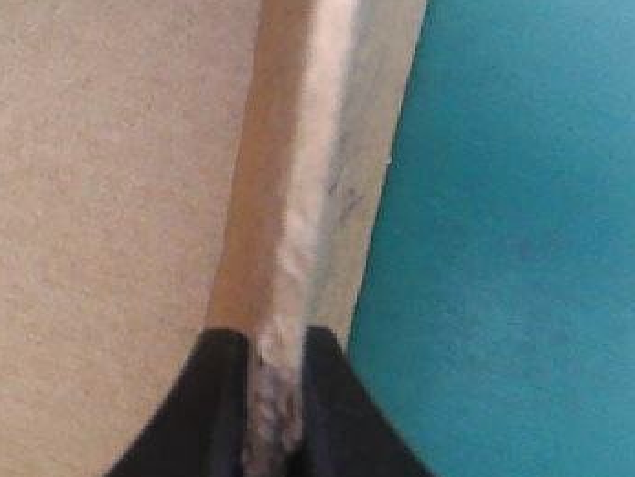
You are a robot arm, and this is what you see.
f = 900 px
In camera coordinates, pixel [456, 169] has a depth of 18.9 cm.
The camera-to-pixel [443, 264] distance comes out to 19.5 cm.
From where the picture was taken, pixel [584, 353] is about 19.3 cm away.
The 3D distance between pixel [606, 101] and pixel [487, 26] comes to 2.7 cm.
